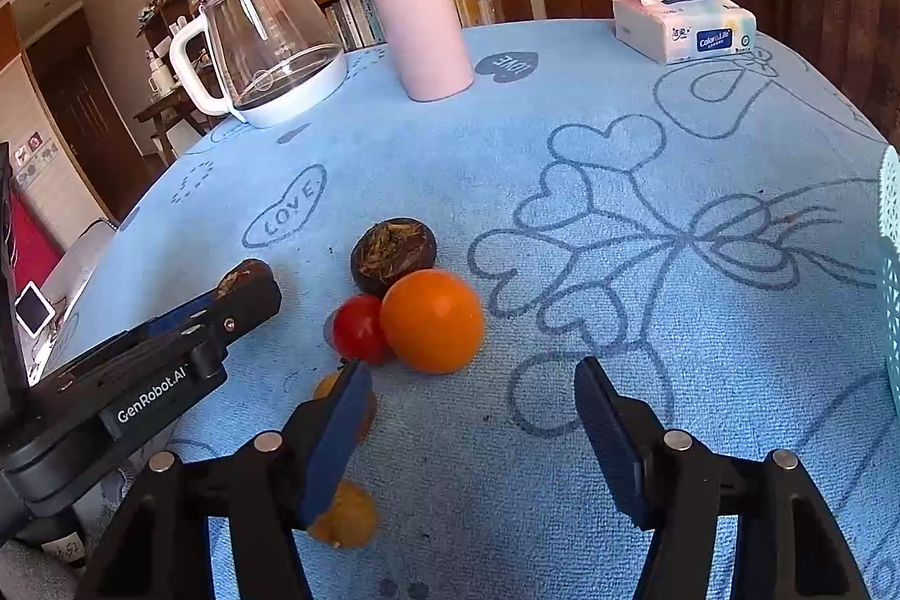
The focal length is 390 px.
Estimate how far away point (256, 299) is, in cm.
14.9
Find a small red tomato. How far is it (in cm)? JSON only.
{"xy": [359, 338], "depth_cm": 14.6}
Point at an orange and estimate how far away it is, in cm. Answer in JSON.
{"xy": [433, 320], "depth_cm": 12.8}
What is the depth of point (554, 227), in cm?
18.5
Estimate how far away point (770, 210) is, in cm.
15.8
